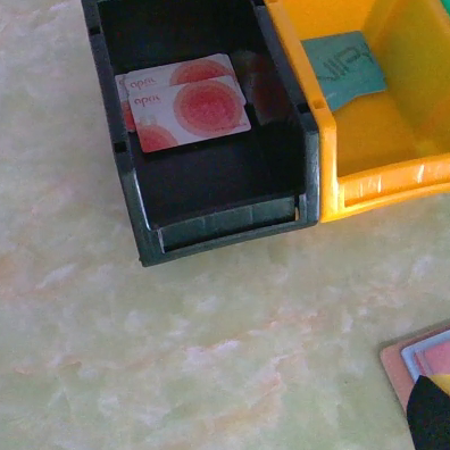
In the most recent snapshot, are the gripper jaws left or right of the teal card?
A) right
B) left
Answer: B)
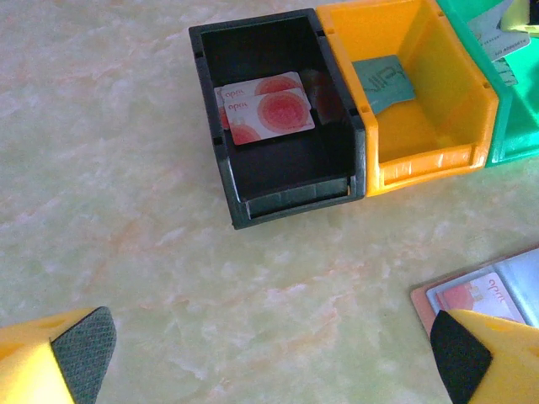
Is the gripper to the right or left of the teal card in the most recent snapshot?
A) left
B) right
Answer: A)
